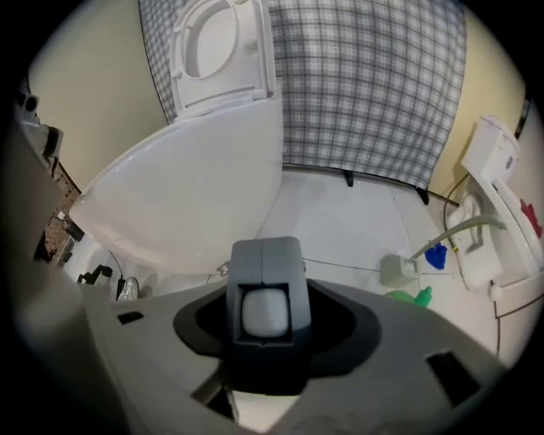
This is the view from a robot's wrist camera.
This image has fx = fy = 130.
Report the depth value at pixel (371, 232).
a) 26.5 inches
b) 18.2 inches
b) 18.2 inches
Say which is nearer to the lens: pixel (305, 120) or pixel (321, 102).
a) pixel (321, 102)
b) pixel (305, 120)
a) pixel (321, 102)
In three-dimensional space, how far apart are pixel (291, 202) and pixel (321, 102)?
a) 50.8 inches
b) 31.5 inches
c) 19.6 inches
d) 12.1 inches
c) 19.6 inches
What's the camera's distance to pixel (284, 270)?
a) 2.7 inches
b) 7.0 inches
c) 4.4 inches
a) 2.7 inches
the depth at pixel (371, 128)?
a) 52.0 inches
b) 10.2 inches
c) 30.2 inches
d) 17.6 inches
d) 17.6 inches
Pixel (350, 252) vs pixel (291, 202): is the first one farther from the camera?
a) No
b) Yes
a) No
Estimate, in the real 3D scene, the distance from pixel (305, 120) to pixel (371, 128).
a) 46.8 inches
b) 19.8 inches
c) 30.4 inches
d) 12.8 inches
d) 12.8 inches
